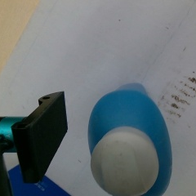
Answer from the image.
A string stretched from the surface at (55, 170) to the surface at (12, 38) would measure 9 inches.
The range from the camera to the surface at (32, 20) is 11 inches.
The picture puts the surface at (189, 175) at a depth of 10 inches.
